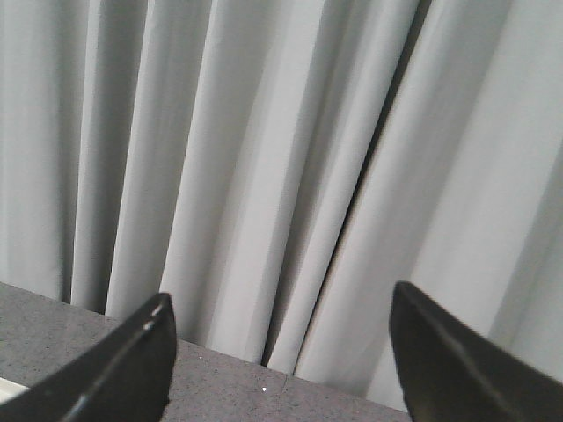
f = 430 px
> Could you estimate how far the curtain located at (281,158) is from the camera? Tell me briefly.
It's about 604 mm away.
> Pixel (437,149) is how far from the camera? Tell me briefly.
Maybe 602 mm.
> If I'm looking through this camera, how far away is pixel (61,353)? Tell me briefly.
603 mm or so.
